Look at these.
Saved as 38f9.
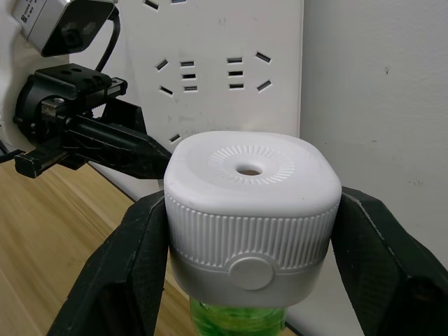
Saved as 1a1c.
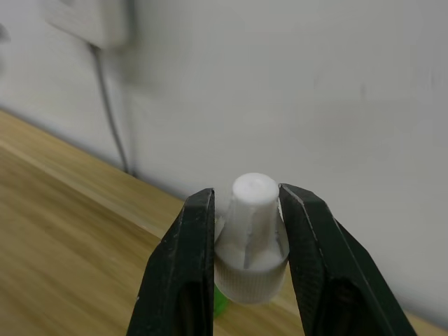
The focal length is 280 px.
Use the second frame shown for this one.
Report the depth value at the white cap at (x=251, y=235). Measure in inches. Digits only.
3.2
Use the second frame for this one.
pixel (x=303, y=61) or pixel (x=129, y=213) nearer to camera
pixel (x=303, y=61)
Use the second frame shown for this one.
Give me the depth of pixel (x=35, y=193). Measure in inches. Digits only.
12.1
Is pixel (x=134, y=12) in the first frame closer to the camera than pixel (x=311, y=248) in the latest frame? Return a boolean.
False
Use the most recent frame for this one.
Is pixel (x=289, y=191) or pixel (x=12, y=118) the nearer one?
pixel (x=289, y=191)
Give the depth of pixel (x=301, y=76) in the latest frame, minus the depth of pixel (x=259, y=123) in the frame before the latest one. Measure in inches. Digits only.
2.8
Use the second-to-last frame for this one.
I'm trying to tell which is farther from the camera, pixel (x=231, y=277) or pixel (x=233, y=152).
pixel (x=233, y=152)
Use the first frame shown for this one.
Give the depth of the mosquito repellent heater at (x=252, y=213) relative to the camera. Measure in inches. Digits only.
2.8
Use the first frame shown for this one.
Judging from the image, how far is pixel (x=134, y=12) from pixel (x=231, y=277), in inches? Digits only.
4.5
